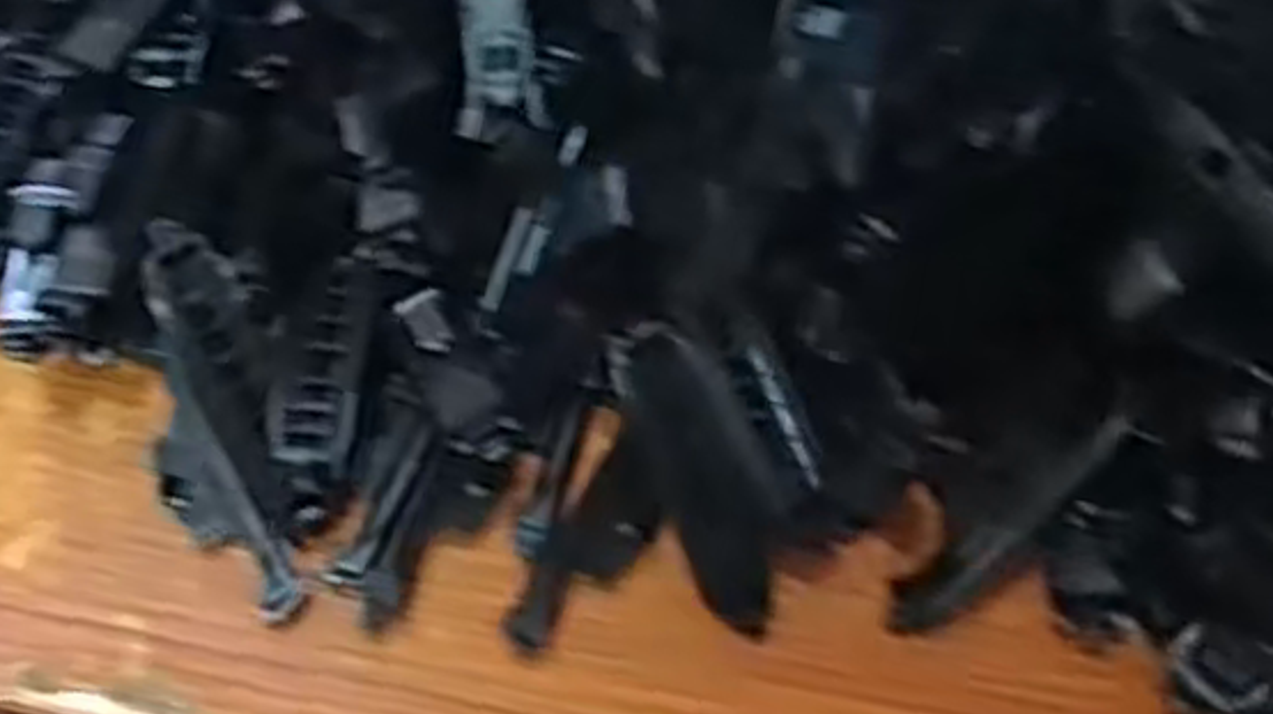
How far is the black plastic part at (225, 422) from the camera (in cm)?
36.5
